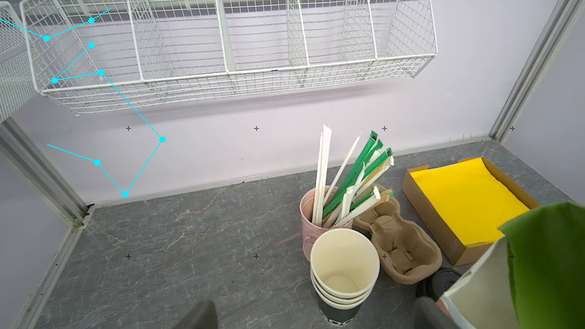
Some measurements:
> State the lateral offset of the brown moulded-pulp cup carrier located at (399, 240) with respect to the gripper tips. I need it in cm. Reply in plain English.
Measured sideways from the fingers, the position of the brown moulded-pulp cup carrier located at (399, 240) is 17.4 cm to the right.
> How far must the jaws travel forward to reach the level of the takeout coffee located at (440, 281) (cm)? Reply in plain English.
The approach depth from the fingertips to the takeout coffee located at (440, 281) is about 21.6 cm.
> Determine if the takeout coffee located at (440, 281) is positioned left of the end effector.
no
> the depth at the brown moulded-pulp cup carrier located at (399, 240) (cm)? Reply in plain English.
The image puts the brown moulded-pulp cup carrier located at (399, 240) at a depth of 47.0 cm.
